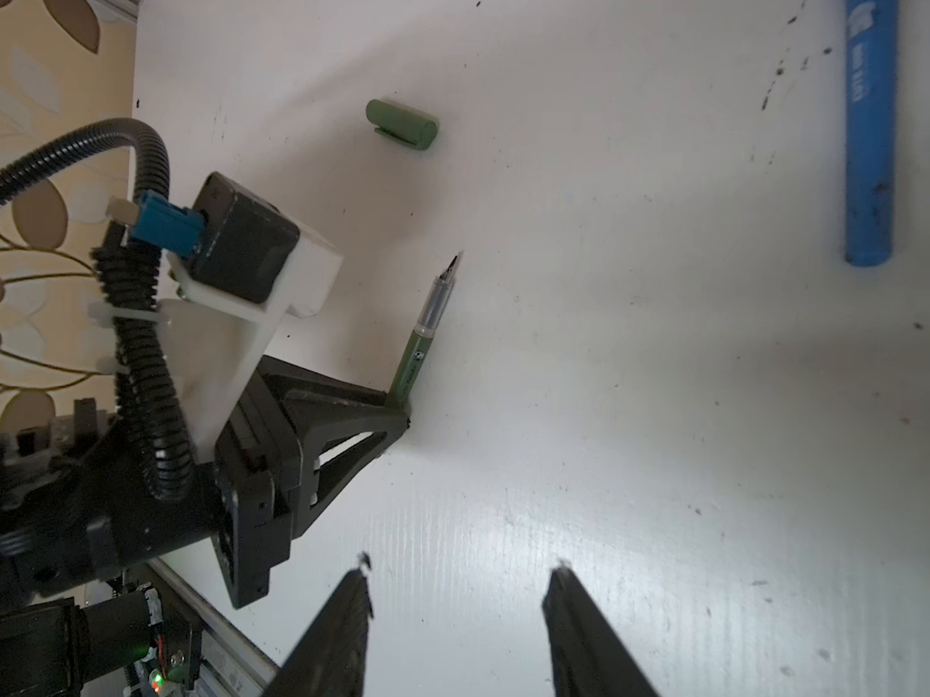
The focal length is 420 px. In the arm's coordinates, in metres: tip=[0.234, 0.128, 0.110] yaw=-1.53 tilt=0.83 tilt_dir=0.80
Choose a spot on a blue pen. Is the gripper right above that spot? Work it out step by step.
Blue pen: pixel (869, 141)
Spot straight below the gripper: (598, 503)
Gap right in the picture ≈ 0.090 m
Gap up in the picture ≈ 0.112 m
Picture right, in the arm's axes = (cos(yaw), sin(yaw)) = (cos(-1.53), sin(-1.53)) = (0.041, -0.999)
Picture up, in the arm's axes = (-sin(yaw), cos(yaw)) = (0.999, 0.041)
Move = gap right × picture right + gap up × picture up = 0.090 × (0.041, -0.999) + 0.112 × (0.999, 0.041) = (0.116, -0.085) m
Goal = tip + move = (0.234, 0.128) + (0.116, -0.085) = (0.350, 0.043) m
Length of the move = √(0.116² + (-0.085)²) = 0.144 m
Lined up (within 0.02 m)? 0.144 ≥ 0.02, so no
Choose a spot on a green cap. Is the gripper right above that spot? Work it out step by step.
Green cap: pixel (401, 125)
Spot straight below the gripper: (598, 503)
Gap right in the picture ≈ -0.103 m
Gap up in the picture ≈ 0.191 m
Picture right, in the arm's axes = (cos(yaw), sin(yaw)) = (cos(-1.53), sin(-1.53)) = (0.041, -0.999)
Picture up, in the arm's axes = (-sin(yaw), cos(yaw)) = (0.999, 0.041)
Move = gap right × picture right + gap up × picture up = -0.103 × (0.041, -0.999) + 0.191 × (0.999, 0.041) = (0.187, 0.111) m
Goal = tip + move = (0.234, 0.128) + (0.187, 0.111) = (0.421, 0.239) m
Length of the move = √(0.187² + 0.111²) = 0.217 m
Lined up (within 0.02 m)? 0.217 ≥ 0.02, so no
